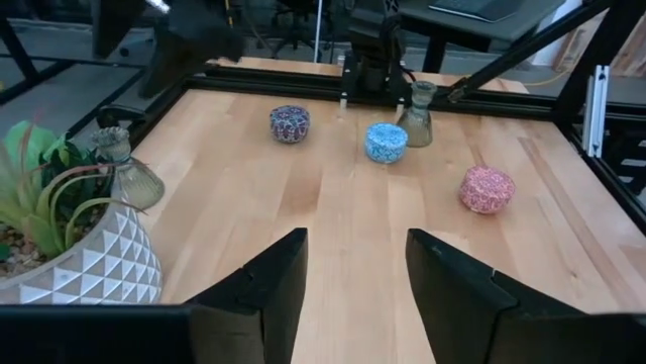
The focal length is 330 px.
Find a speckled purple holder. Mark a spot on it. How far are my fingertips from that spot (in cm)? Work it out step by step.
Where the fingertips would meet: at (356, 242), depth ≈ 11.0 cm
Speckled purple holder: at (288, 116), depth ≈ 51.6 cm
Forward = object depth - fingertip depth = 51.6 - 11.0 = 40.6 cm
Right of the fingertips ≈ -7.0 cm
Down from the fingertips ≈ -12.8 cm
Total distance = sqrt(forward^2 + right^2 + down^2) = sqrt(40.6^2 + (-7.0)^2 + (-12.8)^2) = 43.1 cm
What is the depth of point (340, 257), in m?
0.376
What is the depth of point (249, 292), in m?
0.063
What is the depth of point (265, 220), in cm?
41.0
